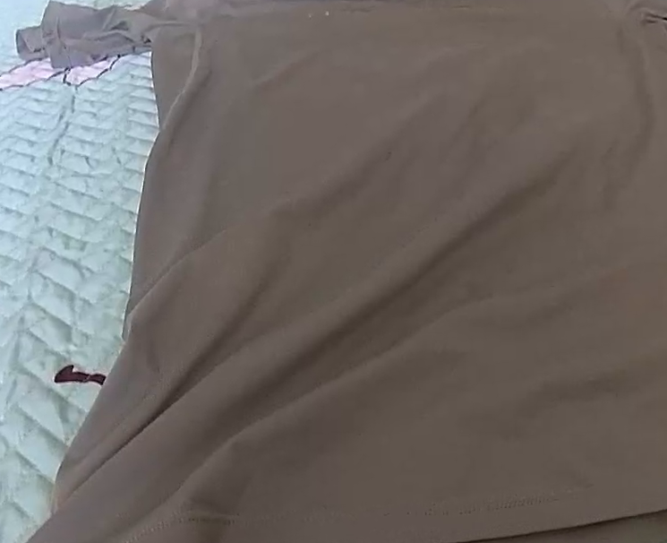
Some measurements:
1. How much deeper does the spot at (431,83) sit in the image than the spot at (83,340)?
About 149 millimetres
2. Give me the direct distance from the spot at (431,83) to the spot at (5,123).
About 299 millimetres
3. Given the spot at (638,101) and the spot at (644,20), return the one farther from the camera.
The spot at (644,20)
4. Is the spot at (21,325) nearer the camera than the spot at (432,198), or is it the reverse?
The spot at (21,325)
5. From the spot at (83,340), how far is the spot at (644,20)?
About 551 millimetres
6. What's the camera's distance to the spot at (5,123)?
About 442 millimetres
7. distance from the spot at (432,198) to the spot at (21,325)?
About 202 millimetres
